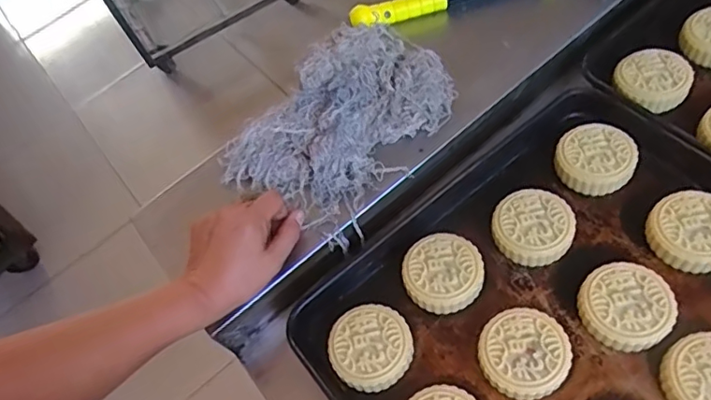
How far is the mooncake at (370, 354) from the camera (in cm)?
47.5
